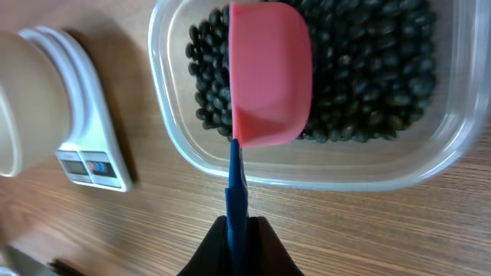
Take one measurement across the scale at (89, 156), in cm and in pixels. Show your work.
Actual size: about 21.4 cm
Opposite edges: (48, 28), (99, 187)
Apparent size = sqrt((99 - 48)^2 + (187 - 28)^2) = 167 px
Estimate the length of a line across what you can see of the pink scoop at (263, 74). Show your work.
Actual size: about 4.2 cm
Opposite edges: (230, 74), (311, 74)
Apparent size = 311 - 230 = 81 px
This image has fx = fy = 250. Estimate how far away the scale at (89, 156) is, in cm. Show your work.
Depth = focal length * actual size / apparent size = 250 * 21.4 / 167 = 32.0 cm
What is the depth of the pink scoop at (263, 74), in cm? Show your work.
Depth = focal length * actual size / apparent size = 250 * 4.2 / 81 = 13.0 cm
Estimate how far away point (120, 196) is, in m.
0.374
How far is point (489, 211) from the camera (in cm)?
15.3
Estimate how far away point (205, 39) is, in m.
0.158
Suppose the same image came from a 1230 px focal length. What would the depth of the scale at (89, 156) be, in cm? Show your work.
Depth = focal length * actual size / apparent size = 1230 * 21.4 / 167 = 157.6 cm
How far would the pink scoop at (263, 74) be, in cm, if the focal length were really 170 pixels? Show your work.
Depth = focal length * actual size / apparent size = 170 * 4.2 / 81 = 8.8 cm
